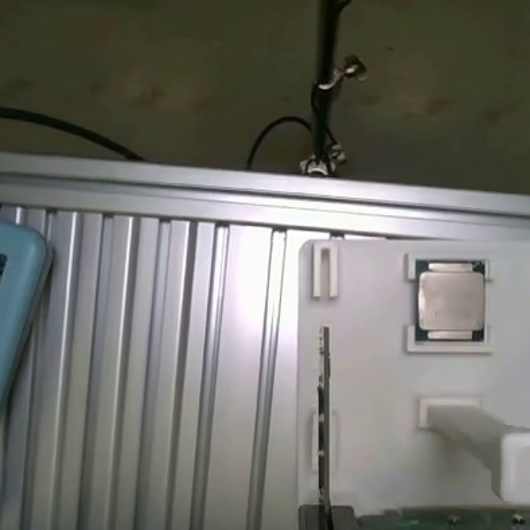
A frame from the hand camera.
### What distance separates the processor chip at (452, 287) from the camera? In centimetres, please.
The depth is 34.2 centimetres.

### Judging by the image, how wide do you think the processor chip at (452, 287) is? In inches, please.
1.7 inches

